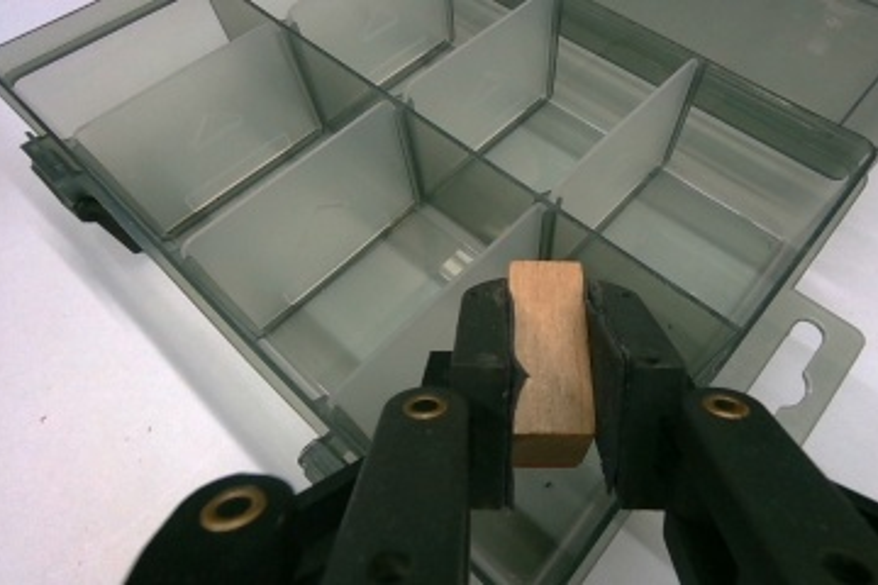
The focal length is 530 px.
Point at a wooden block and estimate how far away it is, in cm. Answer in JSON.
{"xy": [554, 418], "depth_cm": 8.0}
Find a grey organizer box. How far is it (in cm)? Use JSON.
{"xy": [340, 152], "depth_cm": 12.7}
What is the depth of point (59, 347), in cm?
14.4
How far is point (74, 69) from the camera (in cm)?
15.4
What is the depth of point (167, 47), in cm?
17.0
